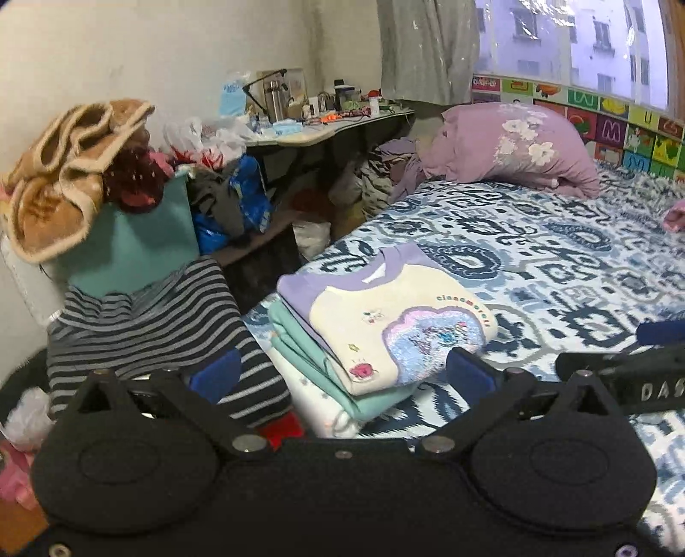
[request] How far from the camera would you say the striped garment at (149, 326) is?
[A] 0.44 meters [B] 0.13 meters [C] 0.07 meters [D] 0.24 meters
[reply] D
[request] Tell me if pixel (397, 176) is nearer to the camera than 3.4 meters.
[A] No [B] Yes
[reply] B
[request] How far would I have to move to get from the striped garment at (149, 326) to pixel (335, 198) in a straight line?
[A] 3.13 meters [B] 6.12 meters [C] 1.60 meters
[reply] C
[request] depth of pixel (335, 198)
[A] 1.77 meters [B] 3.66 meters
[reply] A
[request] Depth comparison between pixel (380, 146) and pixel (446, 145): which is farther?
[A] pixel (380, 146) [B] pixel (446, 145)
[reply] A
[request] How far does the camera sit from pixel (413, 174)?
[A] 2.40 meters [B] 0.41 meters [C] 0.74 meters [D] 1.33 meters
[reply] D
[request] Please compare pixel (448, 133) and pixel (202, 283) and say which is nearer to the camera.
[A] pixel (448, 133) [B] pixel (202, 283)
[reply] B
